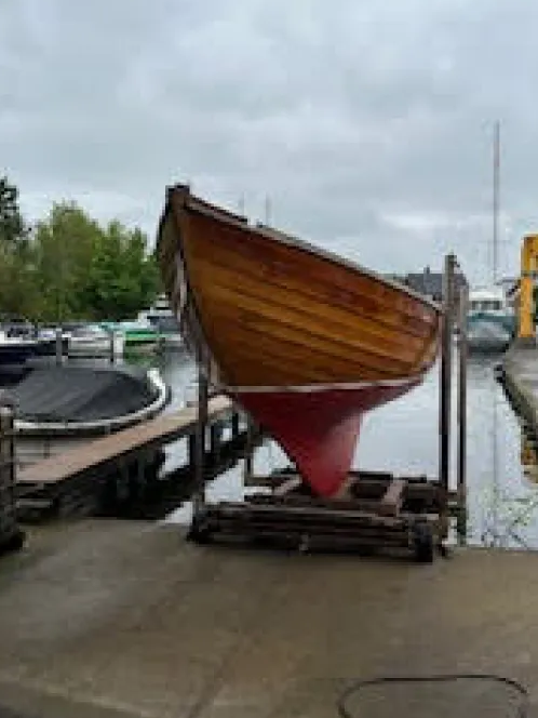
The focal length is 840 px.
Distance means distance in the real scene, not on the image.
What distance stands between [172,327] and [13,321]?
1025 cm

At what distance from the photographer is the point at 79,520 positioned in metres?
6.67

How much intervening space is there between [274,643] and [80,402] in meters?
7.41

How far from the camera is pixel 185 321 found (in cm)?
568

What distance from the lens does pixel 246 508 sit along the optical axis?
5917 millimetres

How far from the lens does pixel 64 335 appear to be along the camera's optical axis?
29.6 m

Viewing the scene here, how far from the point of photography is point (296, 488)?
6.66 m

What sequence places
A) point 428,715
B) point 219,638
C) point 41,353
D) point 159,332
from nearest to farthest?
point 428,715
point 219,638
point 41,353
point 159,332

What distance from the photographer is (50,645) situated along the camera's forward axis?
3994mm

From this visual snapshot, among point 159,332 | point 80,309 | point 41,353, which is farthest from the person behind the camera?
point 80,309

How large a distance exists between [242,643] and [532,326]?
104ft

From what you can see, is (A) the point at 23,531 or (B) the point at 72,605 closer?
(B) the point at 72,605

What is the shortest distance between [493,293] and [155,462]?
31.4 m

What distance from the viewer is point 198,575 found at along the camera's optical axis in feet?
16.6

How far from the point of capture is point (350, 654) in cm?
383

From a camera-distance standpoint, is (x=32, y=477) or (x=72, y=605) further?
(x=32, y=477)

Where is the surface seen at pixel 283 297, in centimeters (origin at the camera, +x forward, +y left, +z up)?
(537, -9, 39)

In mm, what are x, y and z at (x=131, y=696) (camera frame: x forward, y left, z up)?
(3416, 553, -1356)

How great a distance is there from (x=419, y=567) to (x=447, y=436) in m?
1.95

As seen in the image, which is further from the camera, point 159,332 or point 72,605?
point 159,332

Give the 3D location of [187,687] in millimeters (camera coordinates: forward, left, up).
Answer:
(3497, 336, -1351)

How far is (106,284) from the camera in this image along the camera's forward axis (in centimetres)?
4946

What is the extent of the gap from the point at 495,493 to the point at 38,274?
125 ft
